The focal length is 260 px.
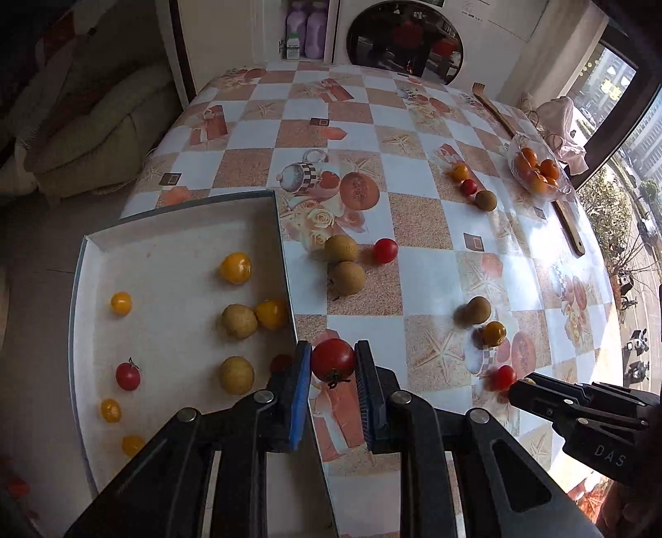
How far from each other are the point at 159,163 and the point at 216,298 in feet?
0.696

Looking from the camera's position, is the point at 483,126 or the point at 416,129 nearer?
the point at 416,129

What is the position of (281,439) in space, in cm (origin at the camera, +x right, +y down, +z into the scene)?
(-1.5, 4.5, 6.2)

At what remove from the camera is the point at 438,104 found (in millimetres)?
355

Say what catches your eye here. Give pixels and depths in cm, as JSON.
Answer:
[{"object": "white tray", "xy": [165, 232], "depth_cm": 20.5}, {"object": "red cherry tomato", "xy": [333, 359], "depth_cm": 10.4}]

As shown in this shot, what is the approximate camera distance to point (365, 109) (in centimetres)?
31.8

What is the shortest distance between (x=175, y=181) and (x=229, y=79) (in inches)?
11.00

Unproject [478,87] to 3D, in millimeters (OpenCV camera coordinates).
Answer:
(348, -466, 403)

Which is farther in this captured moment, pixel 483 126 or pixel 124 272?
pixel 483 126

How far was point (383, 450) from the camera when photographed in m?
0.064

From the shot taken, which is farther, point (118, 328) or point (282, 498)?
point (118, 328)

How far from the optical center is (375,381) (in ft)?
0.279

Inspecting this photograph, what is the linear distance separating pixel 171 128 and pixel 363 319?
0.383 metres

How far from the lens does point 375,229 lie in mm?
236

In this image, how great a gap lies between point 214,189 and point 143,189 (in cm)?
10.0

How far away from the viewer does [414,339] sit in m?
0.200

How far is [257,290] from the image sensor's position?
200 millimetres

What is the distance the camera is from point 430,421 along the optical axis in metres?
0.060
